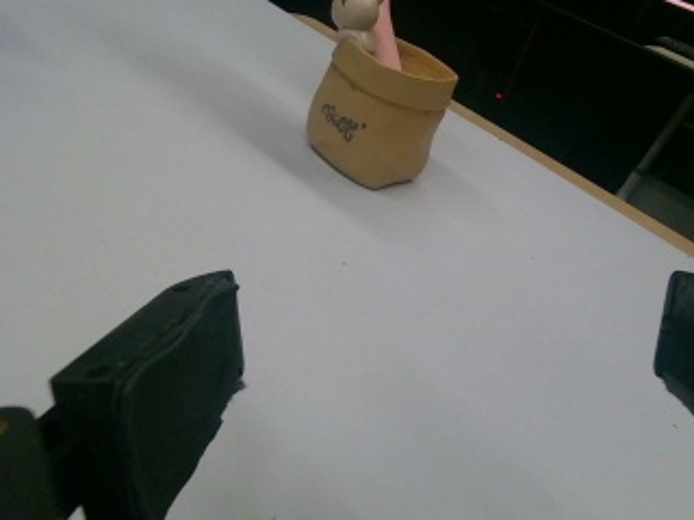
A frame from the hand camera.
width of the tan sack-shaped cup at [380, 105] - 7.7cm
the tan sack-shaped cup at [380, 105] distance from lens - 27.3cm
